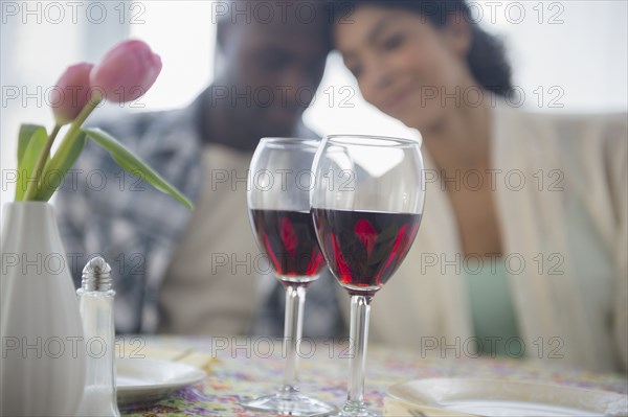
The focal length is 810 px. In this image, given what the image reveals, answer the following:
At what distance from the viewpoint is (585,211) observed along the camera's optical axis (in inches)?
79.4

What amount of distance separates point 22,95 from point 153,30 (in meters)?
0.48

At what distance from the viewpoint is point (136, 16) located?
251cm

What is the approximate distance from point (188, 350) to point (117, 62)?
51 centimetres

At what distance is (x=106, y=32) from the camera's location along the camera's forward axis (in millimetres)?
2586

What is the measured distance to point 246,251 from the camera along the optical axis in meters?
2.21

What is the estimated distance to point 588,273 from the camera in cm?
199

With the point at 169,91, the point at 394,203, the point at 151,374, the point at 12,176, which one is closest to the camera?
the point at 394,203

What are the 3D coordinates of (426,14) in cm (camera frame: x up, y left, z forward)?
(56, -32, 231)

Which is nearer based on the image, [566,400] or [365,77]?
[566,400]

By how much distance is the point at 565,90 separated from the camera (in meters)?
2.95

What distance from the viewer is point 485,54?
245 centimetres

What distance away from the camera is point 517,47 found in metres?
2.80

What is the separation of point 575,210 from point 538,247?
0.13 meters

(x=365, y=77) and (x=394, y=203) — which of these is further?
(x=365, y=77)

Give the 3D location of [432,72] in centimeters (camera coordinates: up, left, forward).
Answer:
(40, -35, 235)

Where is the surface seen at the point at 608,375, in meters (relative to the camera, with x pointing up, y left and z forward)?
(-0.23, -0.40, 1.08)

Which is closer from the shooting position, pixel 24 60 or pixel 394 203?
pixel 394 203

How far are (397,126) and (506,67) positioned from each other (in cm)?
40

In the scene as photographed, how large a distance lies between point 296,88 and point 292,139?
1.51m

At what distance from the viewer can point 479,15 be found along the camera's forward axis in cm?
248

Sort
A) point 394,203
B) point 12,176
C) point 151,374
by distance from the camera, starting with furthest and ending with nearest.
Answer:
point 12,176 > point 151,374 > point 394,203

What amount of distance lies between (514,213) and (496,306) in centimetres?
25
